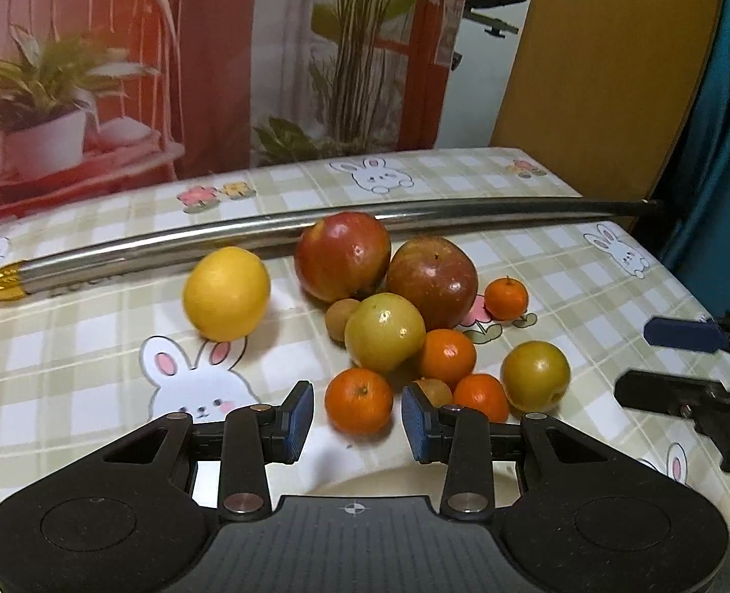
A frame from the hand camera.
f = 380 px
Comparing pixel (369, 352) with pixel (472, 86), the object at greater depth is pixel (472, 86).
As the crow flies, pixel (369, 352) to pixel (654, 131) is 617 mm.
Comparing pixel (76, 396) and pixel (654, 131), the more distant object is pixel (654, 131).
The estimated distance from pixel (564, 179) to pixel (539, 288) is 376 mm.
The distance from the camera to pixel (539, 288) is 324 mm.
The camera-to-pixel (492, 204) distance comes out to 367 mm.
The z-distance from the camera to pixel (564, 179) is 581 mm.
